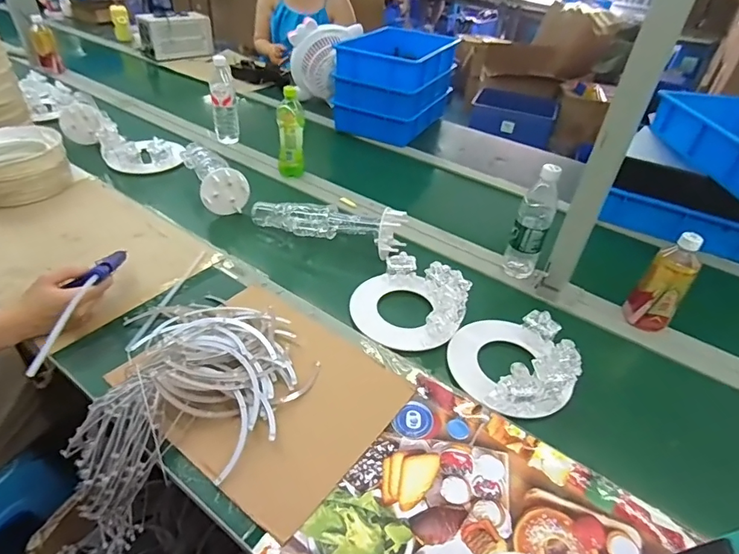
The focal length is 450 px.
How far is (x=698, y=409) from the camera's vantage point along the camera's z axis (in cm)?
84.8

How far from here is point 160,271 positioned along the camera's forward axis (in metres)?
0.833

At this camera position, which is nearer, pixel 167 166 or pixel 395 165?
pixel 167 166

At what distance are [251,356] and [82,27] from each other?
2.426 metres

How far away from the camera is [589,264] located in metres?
1.180

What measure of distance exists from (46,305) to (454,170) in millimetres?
1095

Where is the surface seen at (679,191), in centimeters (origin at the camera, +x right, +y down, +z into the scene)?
(68.0, -18.8, 99.7)

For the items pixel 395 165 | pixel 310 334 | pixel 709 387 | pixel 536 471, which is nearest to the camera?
pixel 536 471

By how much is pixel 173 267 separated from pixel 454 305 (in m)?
0.520

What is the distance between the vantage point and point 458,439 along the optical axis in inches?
24.26

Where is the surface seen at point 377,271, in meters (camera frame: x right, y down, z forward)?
(0.017, -0.012, 0.974)

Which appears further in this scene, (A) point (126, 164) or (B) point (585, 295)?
(A) point (126, 164)

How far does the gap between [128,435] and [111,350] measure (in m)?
0.171

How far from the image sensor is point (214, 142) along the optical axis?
1.300 m

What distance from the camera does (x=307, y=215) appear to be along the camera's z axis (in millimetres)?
928

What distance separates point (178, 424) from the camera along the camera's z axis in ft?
1.938

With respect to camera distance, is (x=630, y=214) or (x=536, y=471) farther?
(x=630, y=214)

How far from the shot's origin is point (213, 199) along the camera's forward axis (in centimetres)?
98.8

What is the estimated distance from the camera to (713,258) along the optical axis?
104.7cm

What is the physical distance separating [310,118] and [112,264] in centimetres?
90.4

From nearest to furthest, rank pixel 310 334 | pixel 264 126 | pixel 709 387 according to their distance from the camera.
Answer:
pixel 310 334 < pixel 709 387 < pixel 264 126

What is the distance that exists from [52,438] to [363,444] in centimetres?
63.8

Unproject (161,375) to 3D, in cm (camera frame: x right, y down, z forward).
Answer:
(-26.6, 12.6, 58.3)
